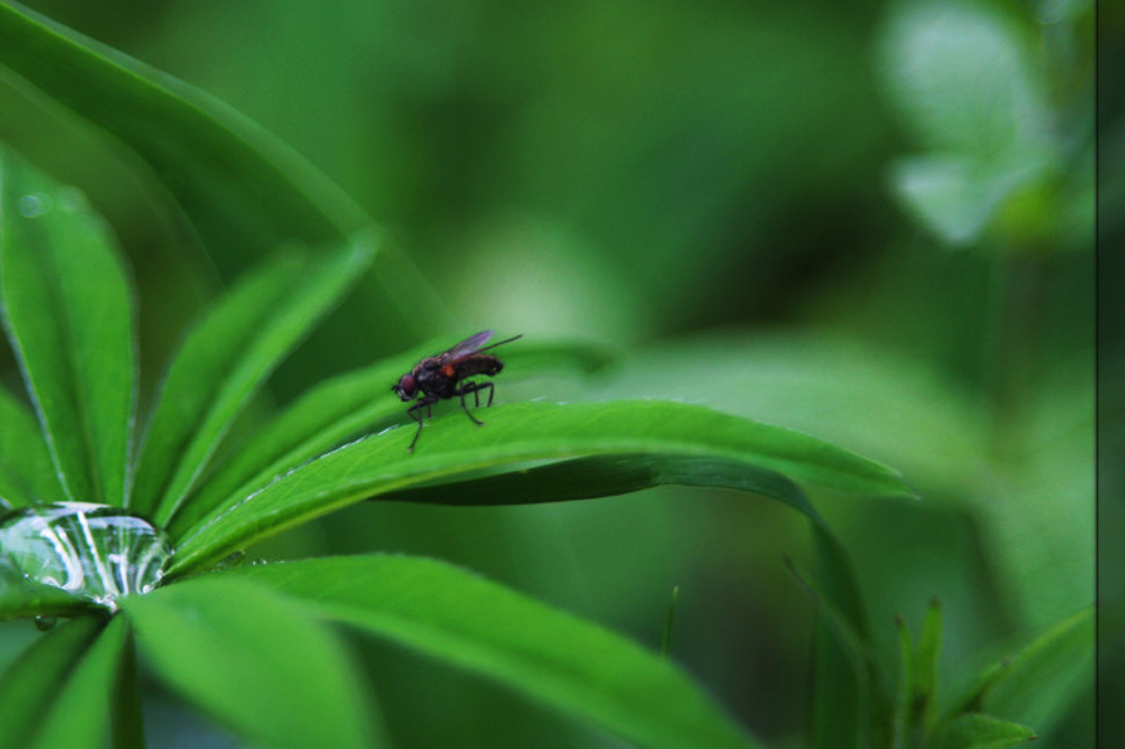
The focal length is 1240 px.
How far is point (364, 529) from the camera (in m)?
0.108
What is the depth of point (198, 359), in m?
0.087
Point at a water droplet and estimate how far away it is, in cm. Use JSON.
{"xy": [82, 548], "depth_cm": 7.3}
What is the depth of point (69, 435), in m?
0.082
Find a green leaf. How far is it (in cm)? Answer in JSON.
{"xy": [510, 448], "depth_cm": 6.6}
